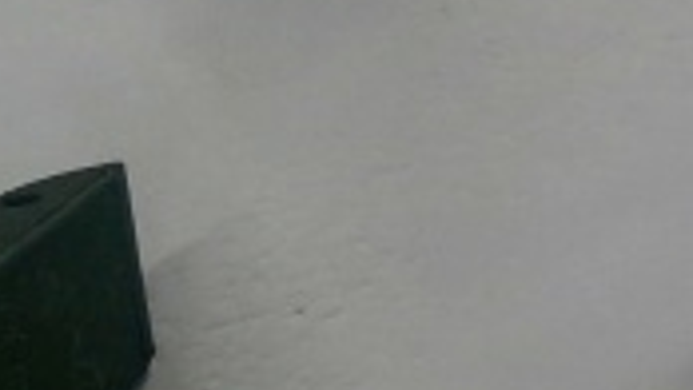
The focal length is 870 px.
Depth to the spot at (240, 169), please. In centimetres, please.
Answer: 11.1cm.
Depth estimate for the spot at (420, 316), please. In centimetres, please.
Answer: 9.9cm.
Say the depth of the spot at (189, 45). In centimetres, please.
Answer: 12.0cm.
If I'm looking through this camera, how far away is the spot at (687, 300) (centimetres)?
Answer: 9.5cm.
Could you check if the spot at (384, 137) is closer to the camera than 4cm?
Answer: No.
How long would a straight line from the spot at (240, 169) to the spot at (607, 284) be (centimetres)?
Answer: 4.7cm.
